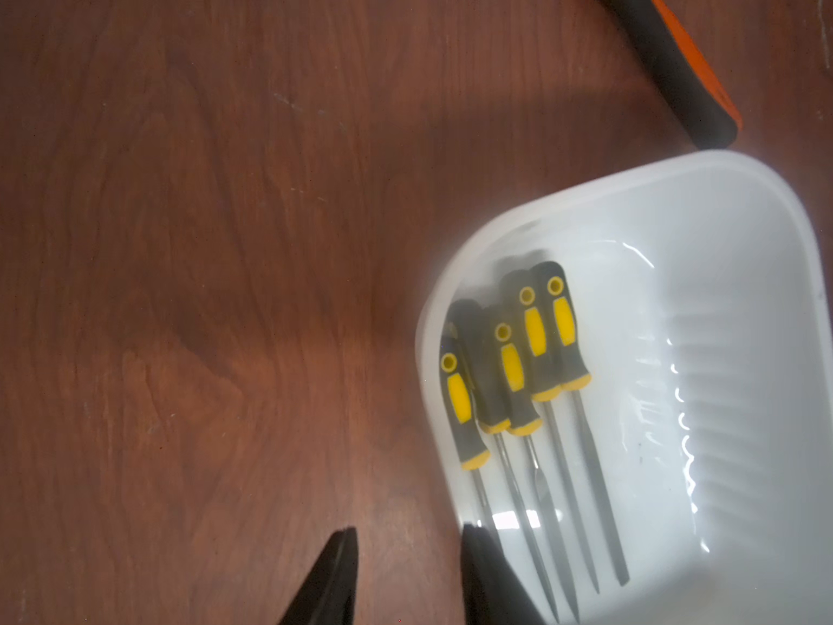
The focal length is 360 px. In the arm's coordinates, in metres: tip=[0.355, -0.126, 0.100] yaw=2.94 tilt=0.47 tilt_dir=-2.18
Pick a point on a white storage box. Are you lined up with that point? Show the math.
White storage box: pixel (682, 242)
Spot straight below the gripper: (380, 429)
Offset right in the picture ≈ 0.158 m
Offset up in the picture ≈ 0.089 m
Picture right, in the arm's axes = (cos(yaw), sin(yaw)) = (cos(2.94), sin(2.94)) = (-0.980, 0.200)
Picture up, in the arm's axes = (-sin(yaw), cos(yaw)) = (-0.200, -0.980)
Move = offset right × picture right + offset up × picture up = 0.158 × (-0.980, 0.200) + 0.089 × (-0.200, -0.980) = (-0.173, -0.056) m
New position = tip + move = (0.355, -0.126) + (-0.173, -0.056) = (0.182, -0.182) m
Distance to move = √((-0.173)² + (-0.056)²) = 0.182 m
Lined up (within 0.02 m)? 0.182 ≥ 0.02, so no
